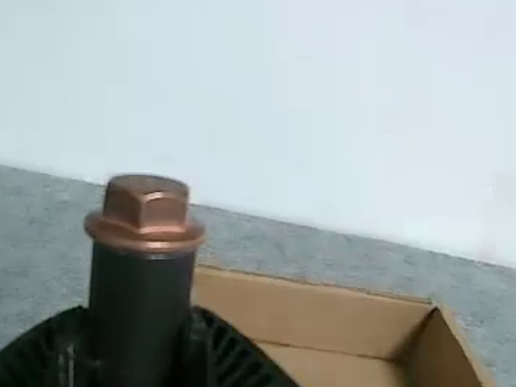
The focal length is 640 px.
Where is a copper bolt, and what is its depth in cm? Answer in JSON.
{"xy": [144, 217], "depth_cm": 11.2}
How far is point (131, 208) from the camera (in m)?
0.11
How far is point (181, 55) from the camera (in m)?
0.43
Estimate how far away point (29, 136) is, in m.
0.47
